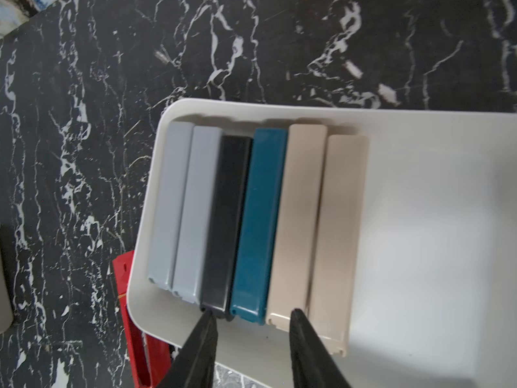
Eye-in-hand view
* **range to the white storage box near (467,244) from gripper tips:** 160 millimeters.
